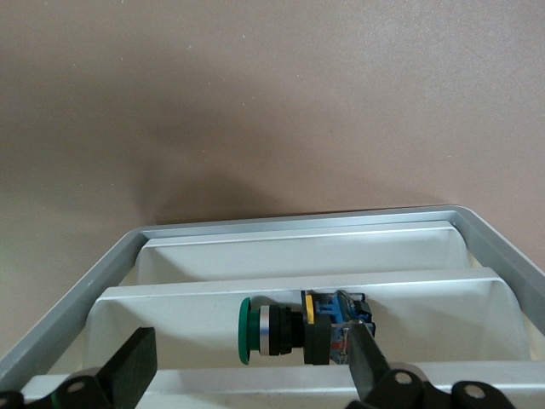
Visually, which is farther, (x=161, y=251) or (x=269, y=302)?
(x=161, y=251)

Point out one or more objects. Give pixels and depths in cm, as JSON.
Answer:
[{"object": "white drawer tray", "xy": [169, 316], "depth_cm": 21.4}, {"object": "green-capped button", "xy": [297, 325], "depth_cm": 18.8}]

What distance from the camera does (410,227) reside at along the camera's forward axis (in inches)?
9.90

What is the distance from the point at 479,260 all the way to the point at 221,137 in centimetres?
20.2

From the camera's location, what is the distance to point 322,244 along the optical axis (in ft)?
0.855

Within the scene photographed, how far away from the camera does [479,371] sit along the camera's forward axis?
139 mm

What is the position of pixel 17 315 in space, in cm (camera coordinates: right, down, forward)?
(-28.7, 12.0, 36.5)

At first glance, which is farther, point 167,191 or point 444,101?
point 167,191

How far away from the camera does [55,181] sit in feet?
0.937

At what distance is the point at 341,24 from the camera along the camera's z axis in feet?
0.702

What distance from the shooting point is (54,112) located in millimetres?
258

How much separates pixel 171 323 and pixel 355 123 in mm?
189

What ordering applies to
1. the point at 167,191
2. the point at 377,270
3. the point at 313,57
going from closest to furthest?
the point at 313,57, the point at 377,270, the point at 167,191

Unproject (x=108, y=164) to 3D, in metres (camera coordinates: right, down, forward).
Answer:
(-0.139, -0.037, 0.274)

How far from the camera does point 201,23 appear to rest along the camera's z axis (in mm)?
221

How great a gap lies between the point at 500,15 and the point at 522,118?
7.0cm

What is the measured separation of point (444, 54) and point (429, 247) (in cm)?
13.7

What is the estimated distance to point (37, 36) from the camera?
234 millimetres
